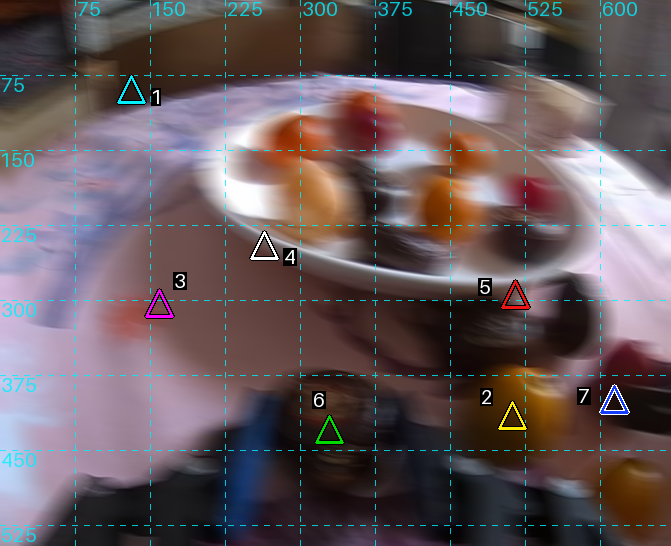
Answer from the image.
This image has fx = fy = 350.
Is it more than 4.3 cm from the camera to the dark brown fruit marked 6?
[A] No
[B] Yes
B
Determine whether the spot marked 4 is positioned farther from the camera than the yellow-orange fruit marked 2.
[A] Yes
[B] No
A
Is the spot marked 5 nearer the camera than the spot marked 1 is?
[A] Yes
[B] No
A
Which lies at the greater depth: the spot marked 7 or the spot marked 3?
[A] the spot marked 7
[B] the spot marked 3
B
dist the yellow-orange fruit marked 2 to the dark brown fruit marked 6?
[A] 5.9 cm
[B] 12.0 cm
A
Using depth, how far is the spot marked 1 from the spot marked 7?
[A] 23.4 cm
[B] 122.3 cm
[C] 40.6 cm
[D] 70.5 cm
B
